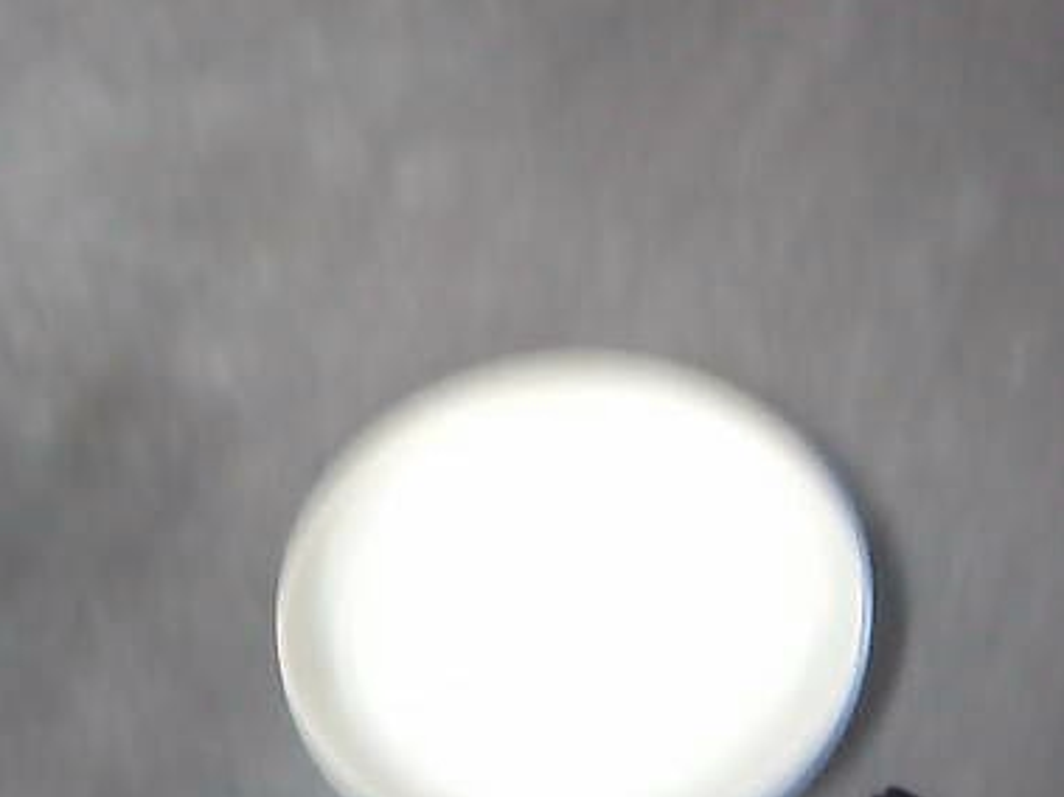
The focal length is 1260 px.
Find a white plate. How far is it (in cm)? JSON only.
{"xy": [576, 587], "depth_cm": 47.9}
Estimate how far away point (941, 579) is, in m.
0.449
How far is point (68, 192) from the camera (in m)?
0.692
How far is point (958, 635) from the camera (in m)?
0.437
